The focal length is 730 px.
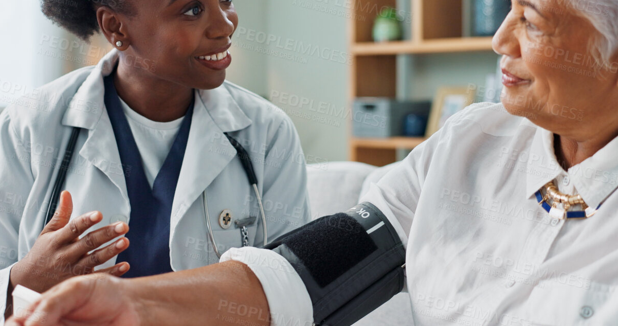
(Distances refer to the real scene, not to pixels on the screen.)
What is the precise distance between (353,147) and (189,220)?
7.63 ft

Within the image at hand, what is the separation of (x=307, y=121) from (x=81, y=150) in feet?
9.99

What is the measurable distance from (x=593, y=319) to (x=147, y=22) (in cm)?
94

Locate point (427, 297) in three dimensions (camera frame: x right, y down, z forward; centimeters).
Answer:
(18, 20, 110)

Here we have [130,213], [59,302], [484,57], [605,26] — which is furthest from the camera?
[484,57]

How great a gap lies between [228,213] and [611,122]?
723 millimetres

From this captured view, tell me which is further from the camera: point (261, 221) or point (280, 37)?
point (280, 37)

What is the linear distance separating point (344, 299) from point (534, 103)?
0.40 m

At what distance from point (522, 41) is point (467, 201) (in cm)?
26

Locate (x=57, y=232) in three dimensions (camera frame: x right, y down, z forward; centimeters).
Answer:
(-38, 11, 114)

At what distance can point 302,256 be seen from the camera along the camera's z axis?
110 cm

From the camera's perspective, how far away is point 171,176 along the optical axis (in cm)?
141

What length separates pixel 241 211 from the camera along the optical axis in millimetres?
1446

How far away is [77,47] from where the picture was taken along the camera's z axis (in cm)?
383

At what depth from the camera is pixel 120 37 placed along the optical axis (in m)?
1.44

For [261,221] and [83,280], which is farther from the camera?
[261,221]

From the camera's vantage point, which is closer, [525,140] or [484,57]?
[525,140]

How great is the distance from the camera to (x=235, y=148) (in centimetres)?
145

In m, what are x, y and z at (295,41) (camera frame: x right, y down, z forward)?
(-0.08, -0.73, 4.41)

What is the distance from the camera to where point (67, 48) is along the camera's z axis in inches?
149

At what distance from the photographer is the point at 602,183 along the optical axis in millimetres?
990

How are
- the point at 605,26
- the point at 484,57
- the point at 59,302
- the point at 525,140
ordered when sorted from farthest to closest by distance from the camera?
the point at 484,57 → the point at 525,140 → the point at 605,26 → the point at 59,302

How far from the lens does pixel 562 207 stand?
1.02 m
